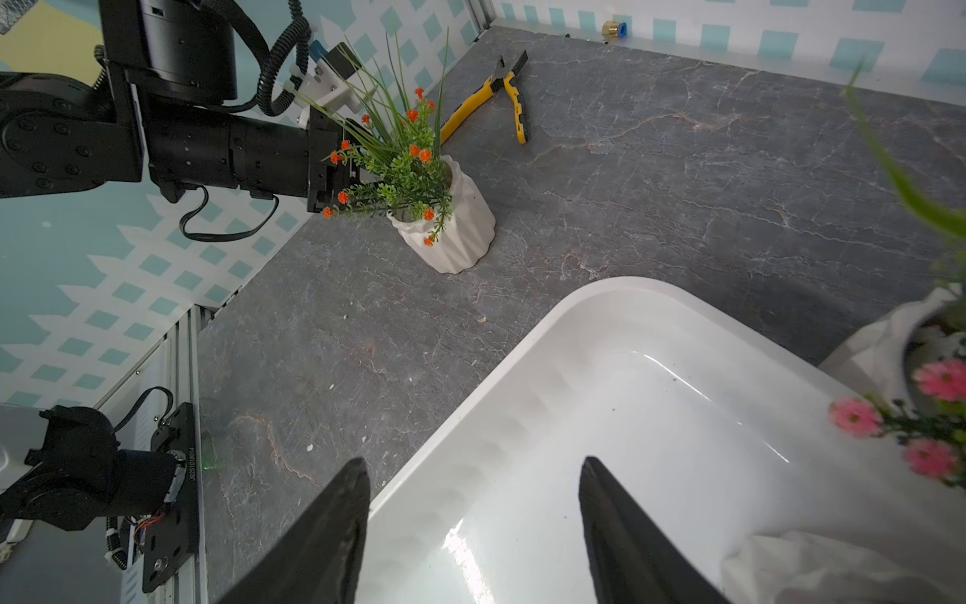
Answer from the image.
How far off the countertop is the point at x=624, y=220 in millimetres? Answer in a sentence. Its height is 0 millimetres.
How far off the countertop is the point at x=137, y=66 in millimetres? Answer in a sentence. Its height is 254 millimetres.
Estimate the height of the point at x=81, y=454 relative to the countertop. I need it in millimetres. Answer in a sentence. It's 101 millimetres up.
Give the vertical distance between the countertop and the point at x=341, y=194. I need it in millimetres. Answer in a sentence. It's 128 millimetres up.
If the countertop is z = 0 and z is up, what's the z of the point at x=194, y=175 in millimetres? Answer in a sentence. Its height is 195 millimetres.
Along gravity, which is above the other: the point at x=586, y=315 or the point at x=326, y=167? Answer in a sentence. It's the point at x=326, y=167.
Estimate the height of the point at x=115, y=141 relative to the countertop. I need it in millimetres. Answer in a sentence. It's 238 millimetres up.
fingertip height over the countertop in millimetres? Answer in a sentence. I'd estimate 167 millimetres.
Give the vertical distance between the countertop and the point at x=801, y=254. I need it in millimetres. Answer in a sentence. It's 0 millimetres up.
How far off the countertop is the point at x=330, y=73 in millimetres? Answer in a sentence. It's 168 millimetres up.
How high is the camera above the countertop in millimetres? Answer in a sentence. It's 264 millimetres up.
